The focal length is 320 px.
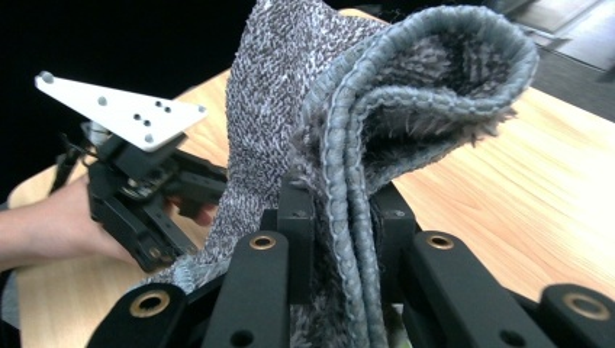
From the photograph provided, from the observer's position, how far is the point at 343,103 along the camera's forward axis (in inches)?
2.81

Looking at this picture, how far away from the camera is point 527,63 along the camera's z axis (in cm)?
7.4

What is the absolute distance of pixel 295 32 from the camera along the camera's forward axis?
103mm

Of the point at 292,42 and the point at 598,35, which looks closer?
the point at 292,42

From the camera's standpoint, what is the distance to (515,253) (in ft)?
0.885

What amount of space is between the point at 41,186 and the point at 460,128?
0.515 metres

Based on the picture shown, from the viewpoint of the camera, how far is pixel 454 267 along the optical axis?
0.062 m

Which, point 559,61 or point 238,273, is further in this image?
point 559,61

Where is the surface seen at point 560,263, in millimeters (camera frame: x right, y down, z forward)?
(211, 74, 260)

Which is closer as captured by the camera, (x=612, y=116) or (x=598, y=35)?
(x=612, y=116)

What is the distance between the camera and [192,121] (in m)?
0.215

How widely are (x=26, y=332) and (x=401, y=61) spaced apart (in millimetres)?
402

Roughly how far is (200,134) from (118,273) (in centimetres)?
19.4

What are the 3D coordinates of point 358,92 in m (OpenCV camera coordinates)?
(0.012, -0.019, 0.072)

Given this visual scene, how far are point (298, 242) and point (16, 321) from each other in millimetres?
400

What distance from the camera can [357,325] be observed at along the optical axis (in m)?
0.073

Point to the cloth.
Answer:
(363, 145)

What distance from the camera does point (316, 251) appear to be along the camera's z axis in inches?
3.27
